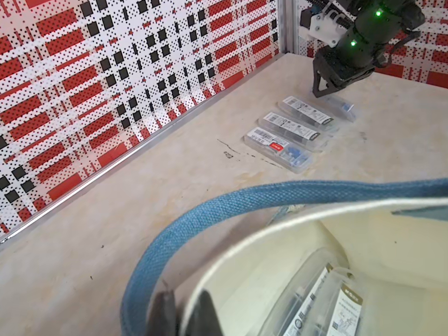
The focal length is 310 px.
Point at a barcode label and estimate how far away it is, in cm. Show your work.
Pixel: (307, 133)
Endpoints: (265, 115), (316, 137)
Span in the image = √((316 - 265)² + (137 - 115)²) = 56 px
True span ≈ 10.7 cm
Distance from the camera = focal length × true span / span in the image = 310 × 10.7 / 56 = 59.2 cm
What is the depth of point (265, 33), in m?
0.863
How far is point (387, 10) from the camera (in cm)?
42.0
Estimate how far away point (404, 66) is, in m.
0.697
